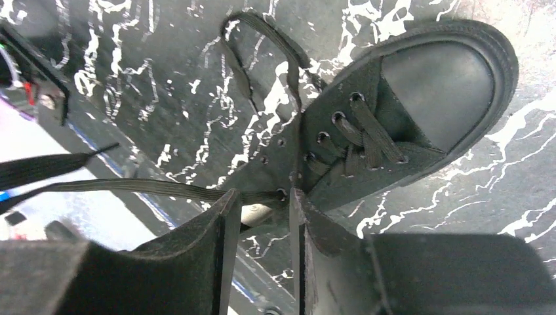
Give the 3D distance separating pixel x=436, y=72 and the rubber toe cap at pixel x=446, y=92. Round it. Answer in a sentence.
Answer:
I'd say 1 centimetre.
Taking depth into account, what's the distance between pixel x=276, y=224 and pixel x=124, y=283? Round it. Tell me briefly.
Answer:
Just about 18 centimetres.
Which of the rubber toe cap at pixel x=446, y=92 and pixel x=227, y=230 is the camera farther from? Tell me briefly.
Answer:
Farther: the rubber toe cap at pixel x=446, y=92
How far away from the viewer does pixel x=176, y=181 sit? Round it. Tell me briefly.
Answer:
Maybe 34 centimetres.
